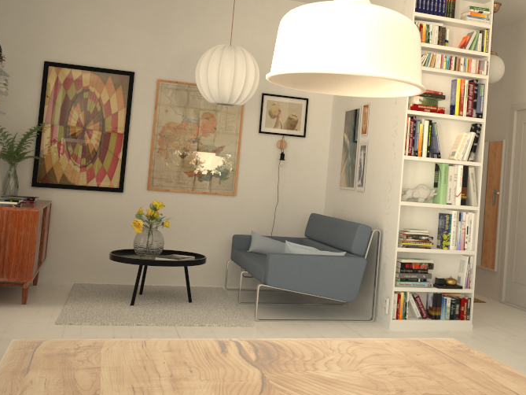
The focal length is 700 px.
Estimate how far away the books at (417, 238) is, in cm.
554.7
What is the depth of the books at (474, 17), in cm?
577.8
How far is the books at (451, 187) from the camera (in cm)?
565.0
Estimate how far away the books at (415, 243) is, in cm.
552.6
